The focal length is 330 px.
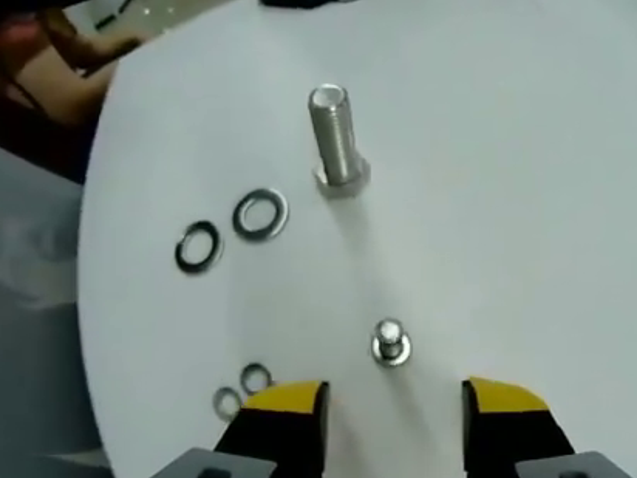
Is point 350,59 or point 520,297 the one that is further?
point 350,59

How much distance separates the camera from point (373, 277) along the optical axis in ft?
0.56

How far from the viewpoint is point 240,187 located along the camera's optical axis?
213mm

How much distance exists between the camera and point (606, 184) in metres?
0.16

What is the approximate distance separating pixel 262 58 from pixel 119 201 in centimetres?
18.3

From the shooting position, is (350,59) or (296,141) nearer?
(296,141)

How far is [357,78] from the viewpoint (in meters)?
0.24

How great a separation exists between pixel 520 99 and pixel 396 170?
0.13 m

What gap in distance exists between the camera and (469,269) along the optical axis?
16.0 cm

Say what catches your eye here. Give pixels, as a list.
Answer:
- small bolt [393,344]

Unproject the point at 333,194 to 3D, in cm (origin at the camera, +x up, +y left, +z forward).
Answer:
(2.6, -0.8, 19.2)

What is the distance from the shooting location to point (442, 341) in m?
0.15

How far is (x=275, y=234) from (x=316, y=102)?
8.1cm

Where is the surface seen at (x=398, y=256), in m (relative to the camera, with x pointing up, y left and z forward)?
(-0.009, -0.042, 0.172)

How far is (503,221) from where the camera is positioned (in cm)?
16.7

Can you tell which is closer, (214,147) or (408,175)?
(408,175)

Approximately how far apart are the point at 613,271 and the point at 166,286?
279 mm

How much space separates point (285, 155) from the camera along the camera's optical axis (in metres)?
0.22
